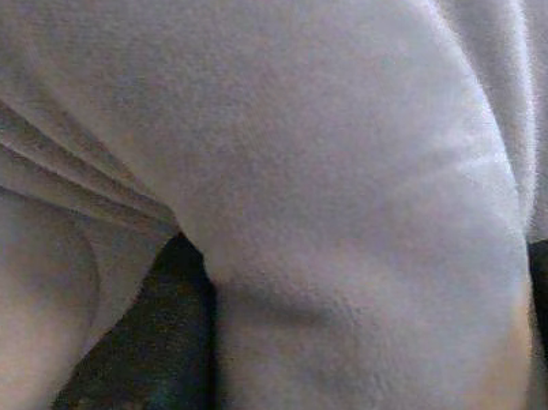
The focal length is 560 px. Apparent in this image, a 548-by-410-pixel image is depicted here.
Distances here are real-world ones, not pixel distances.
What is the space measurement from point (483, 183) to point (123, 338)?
0.049 m

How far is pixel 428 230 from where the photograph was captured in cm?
6.7

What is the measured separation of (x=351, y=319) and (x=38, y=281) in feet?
0.220

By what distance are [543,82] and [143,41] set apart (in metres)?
0.064

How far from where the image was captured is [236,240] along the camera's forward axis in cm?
6.9

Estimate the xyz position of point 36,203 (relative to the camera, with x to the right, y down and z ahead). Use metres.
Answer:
(-0.043, 0.000, 0.108)

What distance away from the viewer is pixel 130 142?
71 mm

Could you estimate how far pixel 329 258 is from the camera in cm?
6.7

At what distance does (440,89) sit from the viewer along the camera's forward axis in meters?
0.071

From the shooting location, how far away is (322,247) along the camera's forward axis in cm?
6.7

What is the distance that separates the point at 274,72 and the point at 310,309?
0.028 metres

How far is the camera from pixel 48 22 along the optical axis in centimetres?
6.7

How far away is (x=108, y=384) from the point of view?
6.2 cm

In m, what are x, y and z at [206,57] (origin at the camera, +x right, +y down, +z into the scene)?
(-0.008, -0.017, 0.065)

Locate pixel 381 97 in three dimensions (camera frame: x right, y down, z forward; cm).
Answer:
(1.3, -1.3, 6.7)

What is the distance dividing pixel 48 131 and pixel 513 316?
67 mm

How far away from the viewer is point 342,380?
0.214 ft

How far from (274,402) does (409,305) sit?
2.0cm
